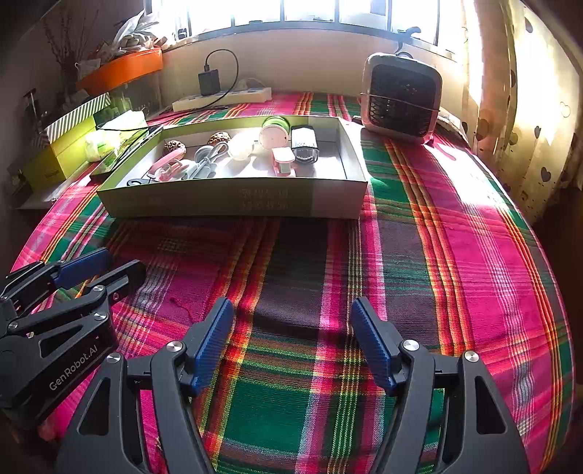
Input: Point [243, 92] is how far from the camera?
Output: Point [243, 92] has a depth from the camera of 41.9 cm.
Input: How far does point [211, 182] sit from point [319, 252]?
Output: The segment joining point [319, 252] and point [211, 182] has a length of 9.0 cm.
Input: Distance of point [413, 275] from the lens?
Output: The depth at point [413, 275] is 13.6 cm.
